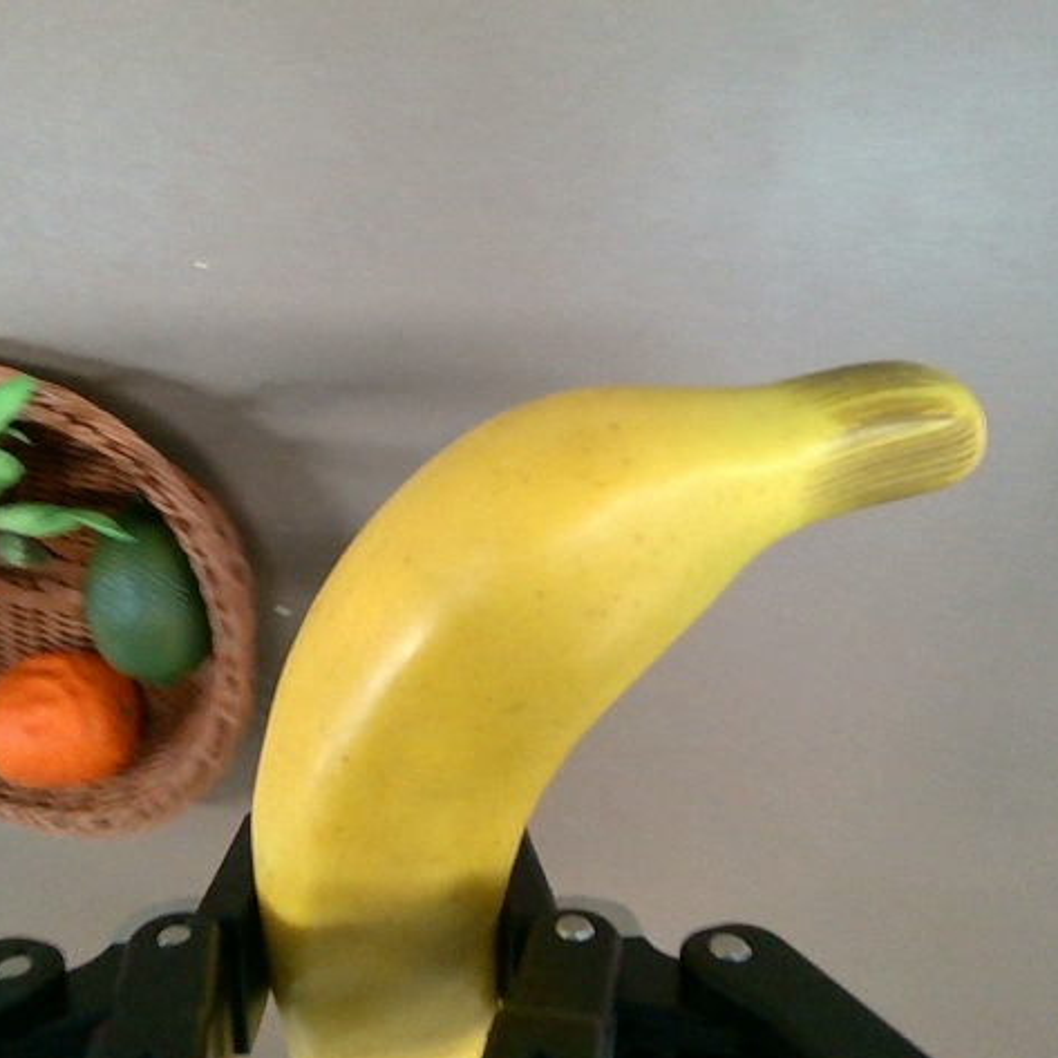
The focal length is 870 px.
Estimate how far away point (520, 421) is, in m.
0.11
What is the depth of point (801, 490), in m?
0.11
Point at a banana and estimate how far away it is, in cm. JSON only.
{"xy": [564, 537], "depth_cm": 10.1}
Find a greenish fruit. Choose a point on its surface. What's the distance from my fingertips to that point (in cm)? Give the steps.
Where the fingertips would meet: pixel (386, 855), depth ≈ 16.4 cm
Greenish fruit: pixel (148, 620), depth ≈ 39.5 cm
Ahead = object depth − fingertip depth = 39.5 − 16.4 = 23.1 cm
Right of the fingertips ≈ -12.4 cm
Down from the fingertips ≈ -2.3 cm
Straight-line distance = √(ahead² + right² + down²) = √(23.1² + (-12.4)² + (-2.3)²) = 26.3 cm
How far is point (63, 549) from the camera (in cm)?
46.6
